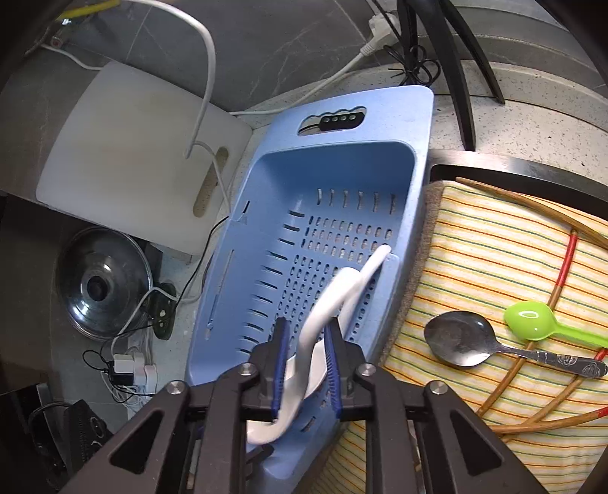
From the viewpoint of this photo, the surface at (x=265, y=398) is 7.1 centimeters away.
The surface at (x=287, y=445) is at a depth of 16.8 centimeters.
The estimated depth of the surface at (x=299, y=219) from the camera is 27.1 centimeters.
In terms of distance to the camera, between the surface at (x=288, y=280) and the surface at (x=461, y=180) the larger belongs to the surface at (x=288, y=280).
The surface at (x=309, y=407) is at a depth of 19.9 centimeters.
